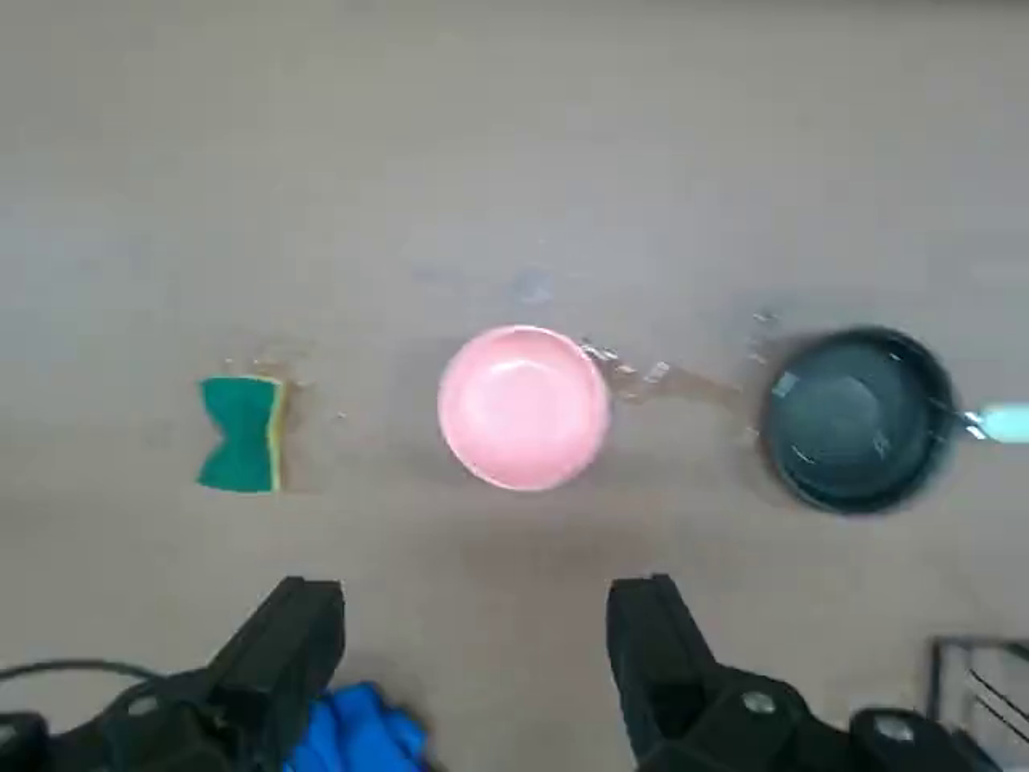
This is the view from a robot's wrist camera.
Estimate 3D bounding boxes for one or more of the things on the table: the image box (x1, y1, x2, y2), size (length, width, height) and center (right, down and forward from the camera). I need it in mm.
pink bowl: [437, 325, 609, 491], [142, 135, 40], [8, 18, 543] mm

